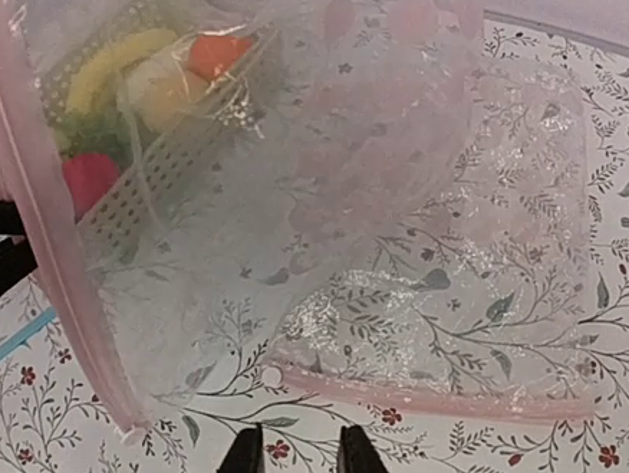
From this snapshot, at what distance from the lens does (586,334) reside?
35.7 cm

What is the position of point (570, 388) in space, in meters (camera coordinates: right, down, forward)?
(0.202, 0.123, 0.341)

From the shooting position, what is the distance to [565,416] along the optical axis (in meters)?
0.33

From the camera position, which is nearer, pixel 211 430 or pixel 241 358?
pixel 211 430

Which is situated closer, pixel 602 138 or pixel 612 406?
pixel 612 406

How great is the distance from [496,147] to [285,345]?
10.62 inches

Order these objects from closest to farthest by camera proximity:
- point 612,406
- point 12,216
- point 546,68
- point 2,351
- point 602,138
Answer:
1. point 12,216
2. point 612,406
3. point 2,351
4. point 602,138
5. point 546,68

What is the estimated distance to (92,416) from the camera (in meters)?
0.37

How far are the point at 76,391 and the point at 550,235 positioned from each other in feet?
1.44

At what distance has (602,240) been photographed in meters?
0.39

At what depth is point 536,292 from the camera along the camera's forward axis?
380mm

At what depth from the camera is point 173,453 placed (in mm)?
355

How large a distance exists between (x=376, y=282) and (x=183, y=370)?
0.578ft

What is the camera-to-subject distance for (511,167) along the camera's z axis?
43.5 cm

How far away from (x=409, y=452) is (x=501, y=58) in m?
0.42

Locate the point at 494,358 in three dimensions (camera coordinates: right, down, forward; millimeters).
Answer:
(141, 97, 361)

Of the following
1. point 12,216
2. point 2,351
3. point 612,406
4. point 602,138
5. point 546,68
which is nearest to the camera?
point 12,216

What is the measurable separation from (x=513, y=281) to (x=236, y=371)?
23.9 cm

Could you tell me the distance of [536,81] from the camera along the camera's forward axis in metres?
0.48

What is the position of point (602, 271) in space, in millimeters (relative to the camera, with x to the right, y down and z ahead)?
(251, 34, 378)

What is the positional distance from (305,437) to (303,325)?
91 mm

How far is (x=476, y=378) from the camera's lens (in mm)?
357
